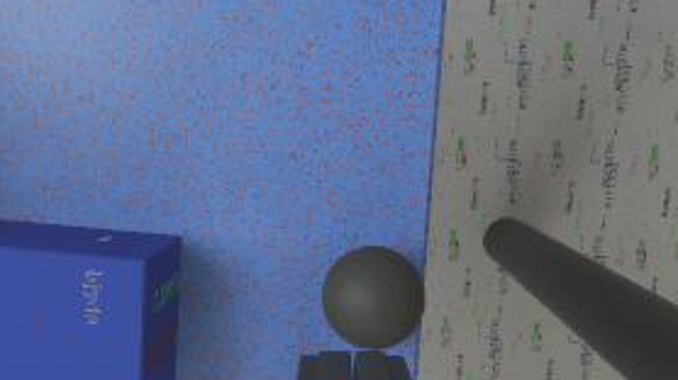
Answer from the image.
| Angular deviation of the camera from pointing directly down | 6 degrees |
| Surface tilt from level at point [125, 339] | 0 degrees |
